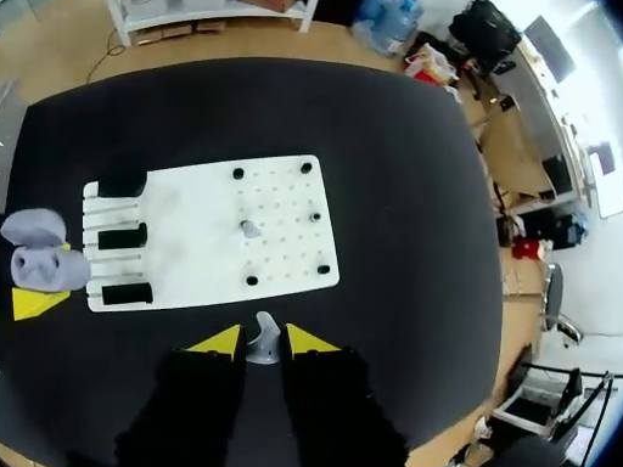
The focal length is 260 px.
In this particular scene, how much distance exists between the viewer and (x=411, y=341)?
0.32 m

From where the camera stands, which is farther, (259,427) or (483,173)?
(483,173)

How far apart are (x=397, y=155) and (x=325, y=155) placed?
117mm

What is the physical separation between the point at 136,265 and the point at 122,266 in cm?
1.9

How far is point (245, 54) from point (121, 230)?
138.7 cm

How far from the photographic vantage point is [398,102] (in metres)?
0.38

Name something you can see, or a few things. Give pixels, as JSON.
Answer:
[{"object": "smooth pale plastic earbud", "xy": [263, 348]}]

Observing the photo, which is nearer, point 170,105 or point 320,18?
point 170,105

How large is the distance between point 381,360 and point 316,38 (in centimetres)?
174.5

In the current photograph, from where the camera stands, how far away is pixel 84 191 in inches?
8.54

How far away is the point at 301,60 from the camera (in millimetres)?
341

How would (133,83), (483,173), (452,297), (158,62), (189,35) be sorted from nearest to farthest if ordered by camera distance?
(133,83) < (452,297) < (483,173) < (158,62) < (189,35)

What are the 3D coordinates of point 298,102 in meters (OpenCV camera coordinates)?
(-0.013, -0.181, 0.324)

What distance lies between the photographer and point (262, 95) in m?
0.31

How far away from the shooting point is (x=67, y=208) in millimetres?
213

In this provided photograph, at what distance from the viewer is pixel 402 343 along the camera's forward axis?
31.5cm

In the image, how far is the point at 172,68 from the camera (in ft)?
0.92

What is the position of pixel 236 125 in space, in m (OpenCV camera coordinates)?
(-0.090, -0.137, 0.294)
